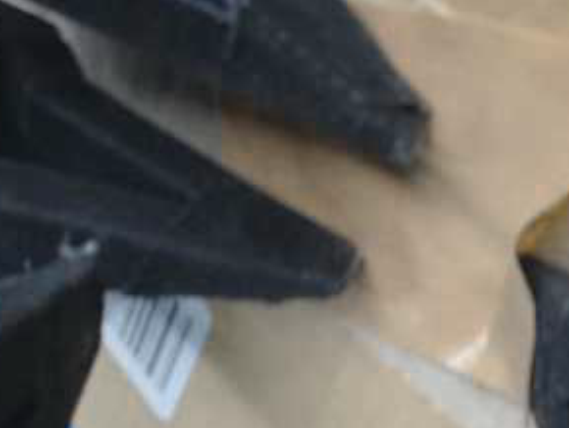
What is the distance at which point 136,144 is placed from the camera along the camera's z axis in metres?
0.18

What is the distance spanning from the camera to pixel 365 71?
157mm

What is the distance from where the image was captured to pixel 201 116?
0.655 feet

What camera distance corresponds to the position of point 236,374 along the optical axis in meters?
0.21

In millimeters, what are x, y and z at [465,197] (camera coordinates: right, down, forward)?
(24, -2, 165)

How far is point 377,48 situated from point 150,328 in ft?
0.28

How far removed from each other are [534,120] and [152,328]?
96 millimetres

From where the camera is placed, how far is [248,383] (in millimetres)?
207

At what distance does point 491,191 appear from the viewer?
161 mm

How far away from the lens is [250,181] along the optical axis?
194 mm

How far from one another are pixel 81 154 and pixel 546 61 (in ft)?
0.24

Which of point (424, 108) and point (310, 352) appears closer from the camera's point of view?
point (424, 108)

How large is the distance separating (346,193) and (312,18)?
3.2cm

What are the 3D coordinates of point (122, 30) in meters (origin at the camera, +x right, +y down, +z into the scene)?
(-0.020, -0.022, 0.152)

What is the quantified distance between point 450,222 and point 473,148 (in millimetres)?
11

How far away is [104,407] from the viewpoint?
0.24 metres

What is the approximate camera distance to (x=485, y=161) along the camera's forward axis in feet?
0.53

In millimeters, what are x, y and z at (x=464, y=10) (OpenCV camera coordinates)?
(23, -26, 160)

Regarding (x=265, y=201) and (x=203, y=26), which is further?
(x=265, y=201)
